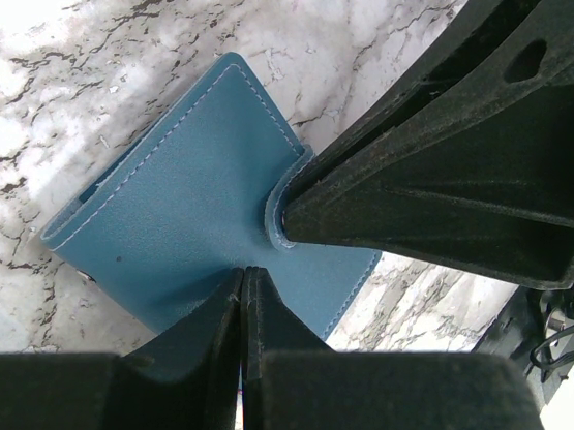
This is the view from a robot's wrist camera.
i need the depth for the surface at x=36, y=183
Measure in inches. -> 4.8
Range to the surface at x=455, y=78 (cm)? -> 11.8
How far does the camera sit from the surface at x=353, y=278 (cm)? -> 17.9
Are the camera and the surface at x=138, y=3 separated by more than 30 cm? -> no
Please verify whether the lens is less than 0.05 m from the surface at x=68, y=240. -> no
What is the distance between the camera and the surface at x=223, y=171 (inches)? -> 5.4
